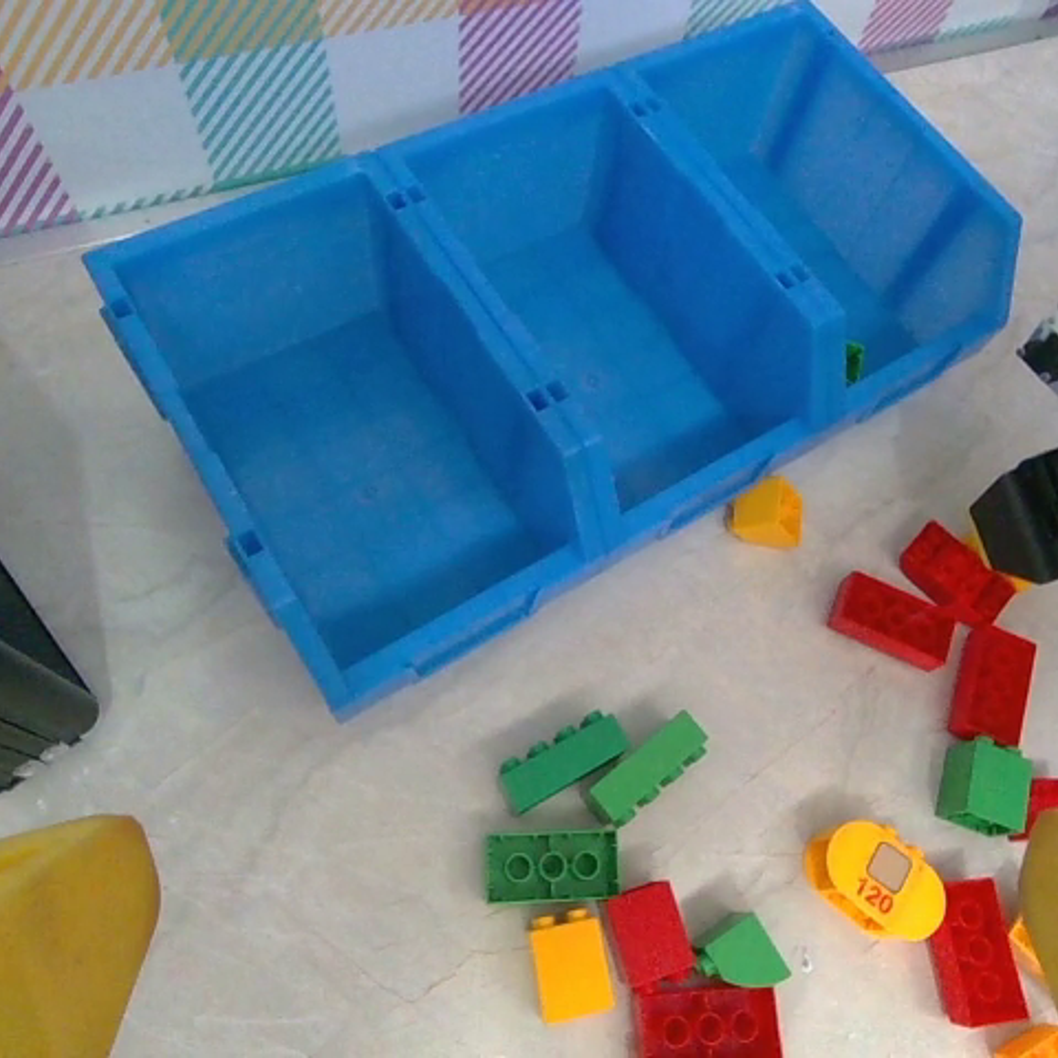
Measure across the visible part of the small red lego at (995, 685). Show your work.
True size: about 3.8 cm
Edge pixels: (956, 678), (1028, 691)
Size in the image = sqrt((1028 - 956)^2 + (691 - 678)^2) = 73 px
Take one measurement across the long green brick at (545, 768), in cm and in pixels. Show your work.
True size: about 6.4 cm
Edge pixels: (505, 792), (619, 727)
Size in the image = sqrt((619 - 505)^2 + (792 - 727)^2) = 131 px
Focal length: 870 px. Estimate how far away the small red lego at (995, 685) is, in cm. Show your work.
Distance = focal length * true size / size in the image = 870 * 3.8 / 73 = 45.3 cm
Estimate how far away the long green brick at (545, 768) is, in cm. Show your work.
Distance = focal length * true size / size in the image = 870 * 6.4 / 131 = 42.5 cm
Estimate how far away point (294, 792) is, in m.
0.426
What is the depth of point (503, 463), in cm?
47.4
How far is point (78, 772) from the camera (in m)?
0.416
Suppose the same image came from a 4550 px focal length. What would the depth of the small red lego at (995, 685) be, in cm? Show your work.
Distance = focal length * true size / size in the image = 4550 * 3.8 / 73 = 236.8 cm
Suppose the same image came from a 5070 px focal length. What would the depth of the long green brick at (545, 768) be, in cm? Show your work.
Distance = focal length * true size / size in the image = 5070 * 6.4 / 131 = 247.7 cm
